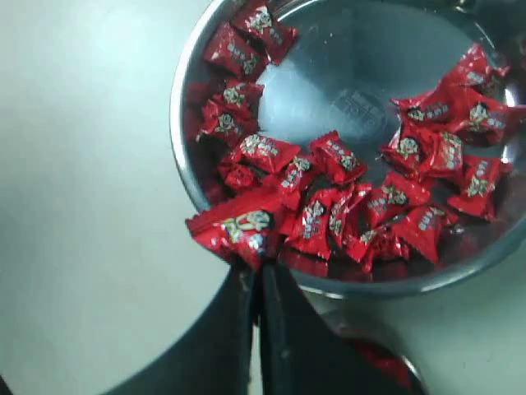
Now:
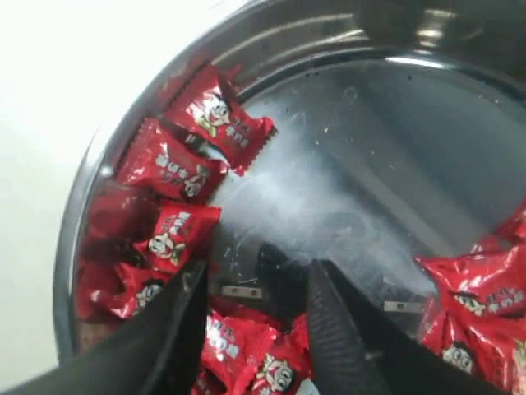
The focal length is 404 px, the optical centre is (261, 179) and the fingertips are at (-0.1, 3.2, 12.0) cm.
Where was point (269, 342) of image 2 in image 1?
[296, 151]
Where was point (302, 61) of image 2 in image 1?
out of view
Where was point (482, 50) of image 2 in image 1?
out of view
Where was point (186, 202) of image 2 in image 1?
[244, 77]
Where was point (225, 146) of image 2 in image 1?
[268, 41]
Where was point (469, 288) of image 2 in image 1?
[416, 106]
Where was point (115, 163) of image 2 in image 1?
[204, 46]
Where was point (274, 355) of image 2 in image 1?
[299, 155]
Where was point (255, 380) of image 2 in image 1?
[288, 166]
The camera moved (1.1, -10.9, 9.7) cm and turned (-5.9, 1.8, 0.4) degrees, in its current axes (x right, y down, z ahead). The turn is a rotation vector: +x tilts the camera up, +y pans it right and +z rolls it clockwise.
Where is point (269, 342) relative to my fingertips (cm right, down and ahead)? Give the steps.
Same point in image 1: (296, 151)
Lens distortion: small
Corrected for the turn = (296, 151) rotated by (5.9, -1.8, -0.4) degrees = (283, 109)
Shift in y = 109 − 342 = -233 px
Pixels from centre = 109 − 179 = -70 px
Depth = (focal length × move down − pixels from centre × move ahead) / shift = (404 × (-10.9) − (-70) × 9.7) / (-233) = (-4403.6 − (-679)) / (-233) = -3724.6 / (-233) = 16.0 cm
Right of the camera = (x − centre x) × depth / focal length = (269 − 261) × 16.0 / 404 = 0.3 cm
Down from the camera = (y − centre y) × depth / focal length = (342 − 179) × 16.0 / 404 = 6.5 cm
Offset = (right, down, depth) − fingertips = (0.3, 6.5, 16.0) − (-0.1, 3.2, 12.0) = (0.4, 3.3, 4.0) cm
Would closing now pinch that exact spot? no
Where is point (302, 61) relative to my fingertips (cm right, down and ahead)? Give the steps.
Same point in image 1: out of view, so can't triangulate
Depth by eye ≈ 17.6 cm
Right of the camera = (x − centre x) × depth / focal length = (302 − 261) × 17.6 / 404 = 1.8 cm
Down from the camera = (y − centre y) × depth / focal length = (61 − 179) × 17.6 / 404 = -5.1 cm
Offset = (right, down, depth) − fingertips = (1.8, -5.1, 17.6) − (-0.1, 3.2, 12.0) = (1.9, -8.3, 5.6) cm
Would closing now pinch that exact spot? no
